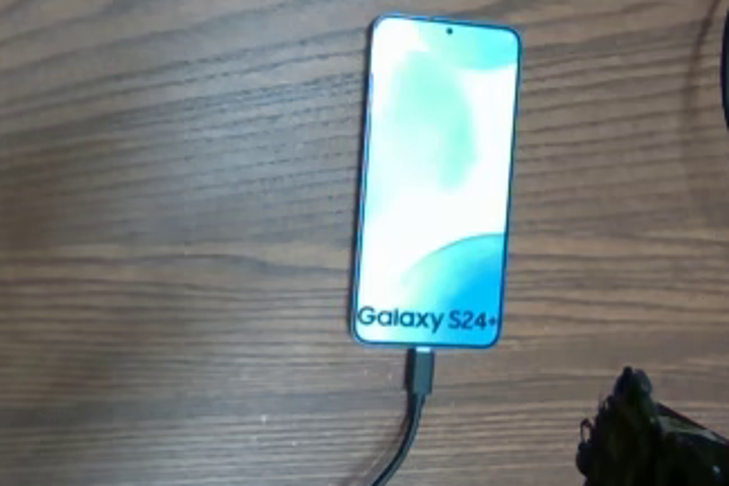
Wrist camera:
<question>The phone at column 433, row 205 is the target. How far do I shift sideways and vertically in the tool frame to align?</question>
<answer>right by 0.084 meters, down by 0.099 meters</answer>
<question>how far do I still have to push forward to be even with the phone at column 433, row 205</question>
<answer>0.238 meters</answer>
